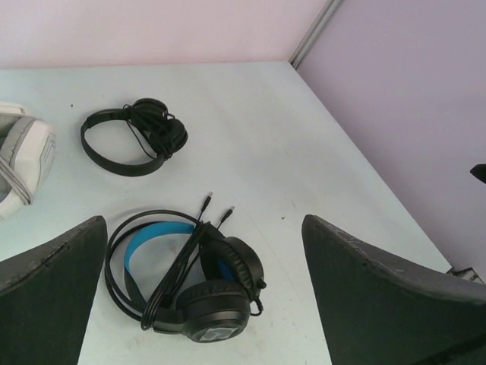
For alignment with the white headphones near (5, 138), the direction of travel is left.
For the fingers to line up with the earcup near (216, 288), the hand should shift one centimetre to the right.
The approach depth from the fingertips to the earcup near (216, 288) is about eight centimetres.
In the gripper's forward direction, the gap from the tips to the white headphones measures twenty-four centimetres.
